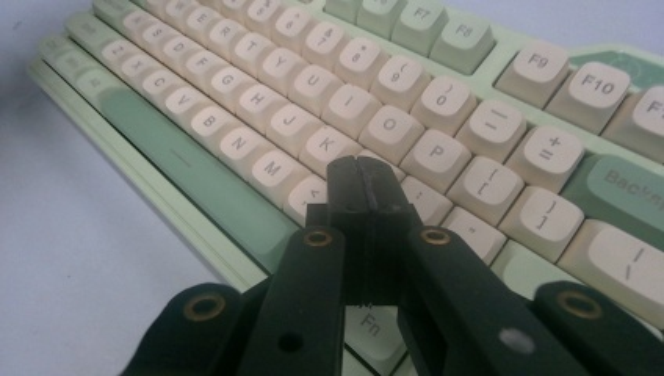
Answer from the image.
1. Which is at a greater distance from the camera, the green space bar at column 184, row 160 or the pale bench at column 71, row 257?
pale bench
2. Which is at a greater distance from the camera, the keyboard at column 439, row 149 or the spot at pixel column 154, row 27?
spot at pixel column 154, row 27
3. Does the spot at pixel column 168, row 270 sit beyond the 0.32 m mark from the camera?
no
